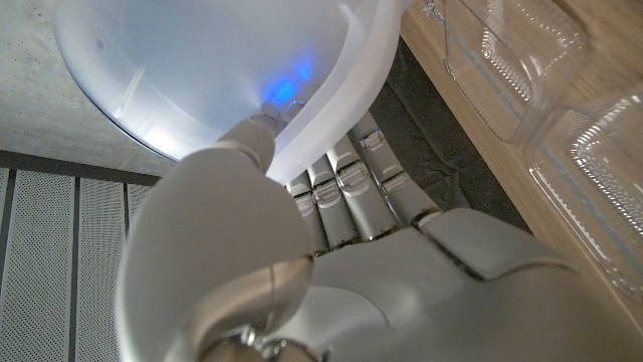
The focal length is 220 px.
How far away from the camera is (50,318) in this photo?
2.870 feet

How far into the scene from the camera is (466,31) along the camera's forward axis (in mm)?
297

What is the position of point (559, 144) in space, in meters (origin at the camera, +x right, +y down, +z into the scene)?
(0.260, -0.042, 0.240)

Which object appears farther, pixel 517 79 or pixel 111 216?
pixel 111 216

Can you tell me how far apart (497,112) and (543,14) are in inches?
4.56

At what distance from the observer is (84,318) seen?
0.949 metres

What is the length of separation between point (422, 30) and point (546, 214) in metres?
0.392

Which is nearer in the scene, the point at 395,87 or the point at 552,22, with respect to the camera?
the point at 552,22

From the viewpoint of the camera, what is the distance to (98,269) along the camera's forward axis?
41.51 inches

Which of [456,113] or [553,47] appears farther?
[456,113]

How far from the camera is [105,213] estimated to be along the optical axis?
117.5 centimetres

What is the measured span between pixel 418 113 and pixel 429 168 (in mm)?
149

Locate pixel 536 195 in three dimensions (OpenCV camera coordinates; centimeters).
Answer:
(35.6, 1.3, 36.3)

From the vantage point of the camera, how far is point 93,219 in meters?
1.123

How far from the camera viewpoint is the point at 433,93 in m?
0.604

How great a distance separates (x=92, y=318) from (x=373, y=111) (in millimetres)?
1387

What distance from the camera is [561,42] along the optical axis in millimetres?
182
